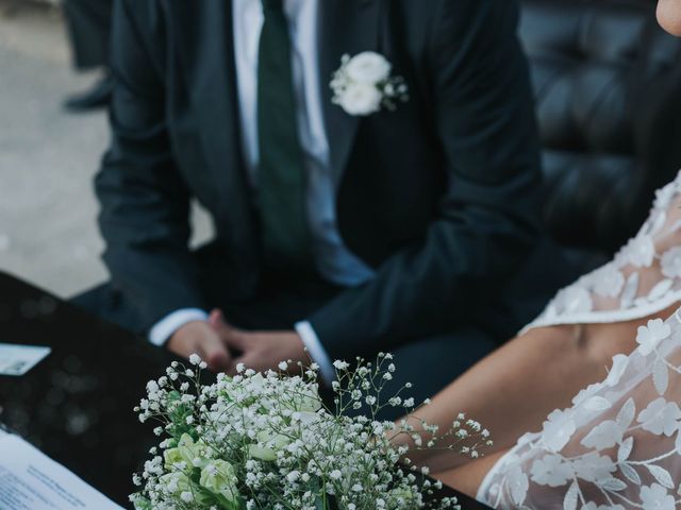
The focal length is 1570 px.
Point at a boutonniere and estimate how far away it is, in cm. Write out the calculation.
Pixel: (366, 84)
Edge pixels: (331, 80), (408, 90)
Size in the image = sqrt((408 - 331)**2 + (90 - 80)**2) = 78 px
Real size ~ 9.5 cm
Distance from the camera = focal length * real size / size in the image = 1570 * 9.5 / 78 = 191.2 cm
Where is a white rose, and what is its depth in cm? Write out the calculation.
Pixel: (368, 68)
Edge pixels: (346, 68), (389, 68)
Size in the image = 389 - 346 = 43 px
Real size ~ 5.3 cm
Distance from the camera = focal length * real size / size in the image = 1570 * 5.3 / 43 = 193.5 cm
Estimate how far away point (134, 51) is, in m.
2.017
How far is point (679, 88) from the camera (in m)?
2.114
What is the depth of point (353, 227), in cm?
201.1
